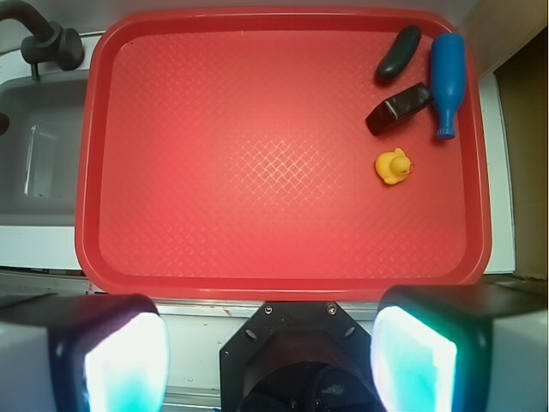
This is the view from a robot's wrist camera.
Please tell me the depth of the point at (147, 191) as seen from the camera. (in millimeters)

279 mm, roughly.

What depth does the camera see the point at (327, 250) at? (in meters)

Maybe 0.272 m.

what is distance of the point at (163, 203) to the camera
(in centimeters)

Around 27.8 cm.

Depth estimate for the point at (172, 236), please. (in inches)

Roughly 10.8 in.

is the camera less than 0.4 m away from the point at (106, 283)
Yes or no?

Yes

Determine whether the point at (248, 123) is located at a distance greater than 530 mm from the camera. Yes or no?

No

